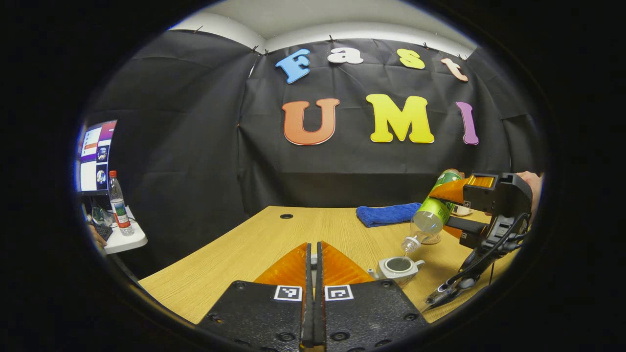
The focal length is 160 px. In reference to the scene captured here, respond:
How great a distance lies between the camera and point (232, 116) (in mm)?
733

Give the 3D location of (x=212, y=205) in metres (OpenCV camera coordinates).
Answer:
(-0.491, 0.147, 0.644)

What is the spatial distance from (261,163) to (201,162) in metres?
0.327

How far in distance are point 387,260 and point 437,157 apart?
685mm

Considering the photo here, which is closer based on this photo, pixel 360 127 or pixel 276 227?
pixel 276 227

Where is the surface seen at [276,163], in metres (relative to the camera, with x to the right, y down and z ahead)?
(-0.188, -0.092, 0.781)

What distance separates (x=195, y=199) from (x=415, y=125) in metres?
1.116

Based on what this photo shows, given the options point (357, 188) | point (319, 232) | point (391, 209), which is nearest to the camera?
point (319, 232)

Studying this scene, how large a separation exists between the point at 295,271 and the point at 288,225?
0.440 m

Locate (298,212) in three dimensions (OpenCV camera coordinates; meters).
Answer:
(-0.063, 0.168, 0.681)

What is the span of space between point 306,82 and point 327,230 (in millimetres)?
884

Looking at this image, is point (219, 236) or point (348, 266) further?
point (219, 236)

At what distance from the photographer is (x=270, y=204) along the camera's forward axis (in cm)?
82.8

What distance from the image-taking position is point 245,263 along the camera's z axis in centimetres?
26.8

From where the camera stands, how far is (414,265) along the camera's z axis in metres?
0.164

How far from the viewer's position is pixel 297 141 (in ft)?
2.503

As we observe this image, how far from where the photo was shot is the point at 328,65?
714mm

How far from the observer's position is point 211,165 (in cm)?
64.7

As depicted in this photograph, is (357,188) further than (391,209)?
Yes

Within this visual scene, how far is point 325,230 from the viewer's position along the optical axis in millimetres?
473

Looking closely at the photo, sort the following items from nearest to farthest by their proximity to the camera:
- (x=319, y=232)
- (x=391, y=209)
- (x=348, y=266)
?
(x=348, y=266)
(x=319, y=232)
(x=391, y=209)

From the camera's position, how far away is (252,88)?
2.558ft

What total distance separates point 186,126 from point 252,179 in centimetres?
49.4
